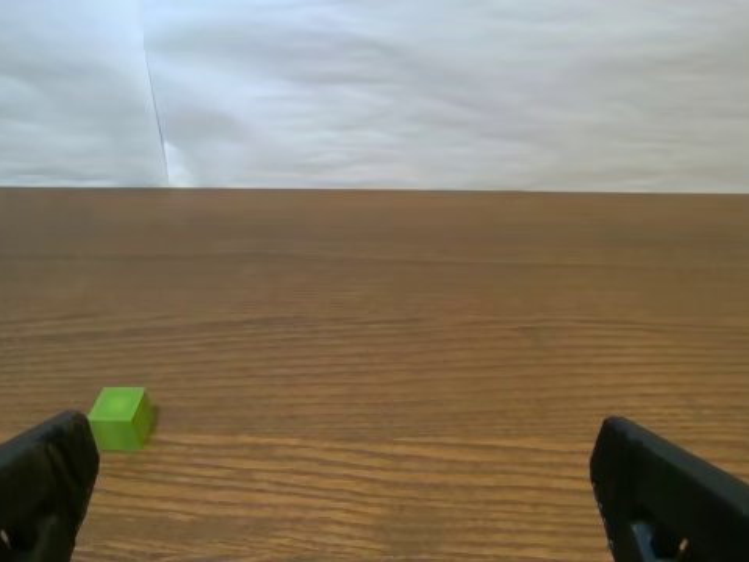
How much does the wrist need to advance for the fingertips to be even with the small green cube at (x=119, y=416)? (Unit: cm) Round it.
14
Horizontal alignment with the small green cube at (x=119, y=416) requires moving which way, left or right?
left
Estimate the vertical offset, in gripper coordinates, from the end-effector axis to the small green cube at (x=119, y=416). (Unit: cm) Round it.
down by 13
